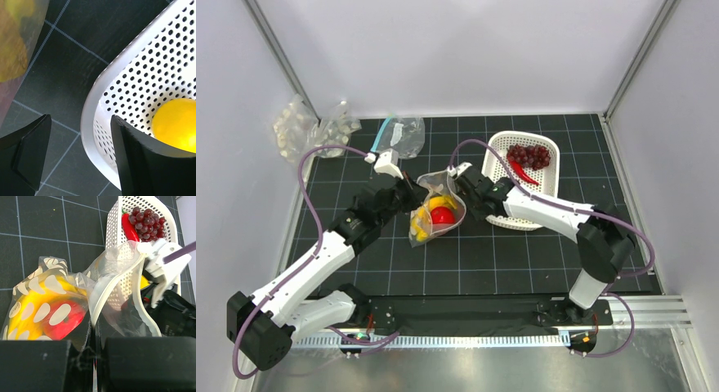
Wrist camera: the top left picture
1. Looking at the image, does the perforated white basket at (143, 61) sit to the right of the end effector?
yes
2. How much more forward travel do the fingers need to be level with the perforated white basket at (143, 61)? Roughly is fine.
It's 0.10 meters.
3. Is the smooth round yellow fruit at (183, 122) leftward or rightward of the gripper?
Hmm, right.
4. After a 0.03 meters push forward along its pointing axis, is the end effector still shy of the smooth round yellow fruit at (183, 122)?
no
